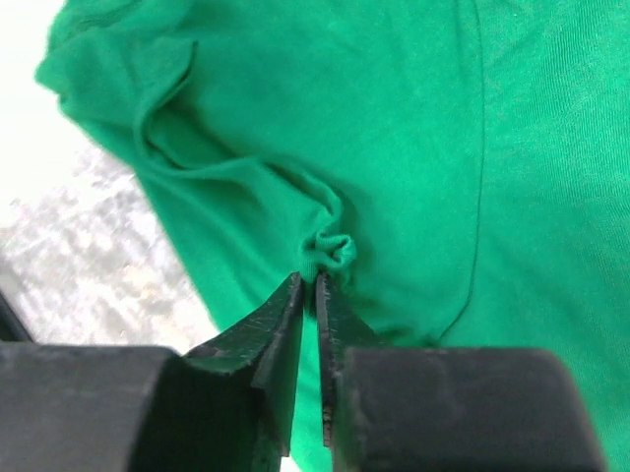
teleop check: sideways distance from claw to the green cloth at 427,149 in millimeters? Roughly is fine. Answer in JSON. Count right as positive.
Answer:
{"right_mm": 44}
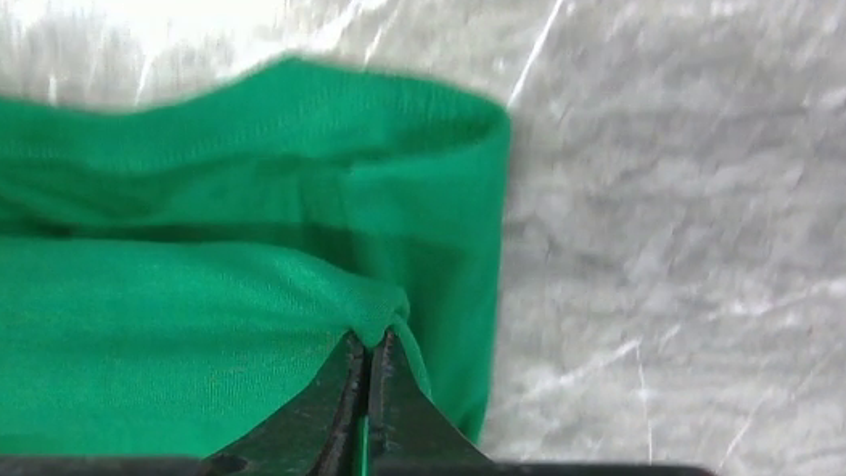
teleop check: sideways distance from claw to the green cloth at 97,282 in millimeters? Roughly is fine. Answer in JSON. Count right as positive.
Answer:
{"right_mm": -73}
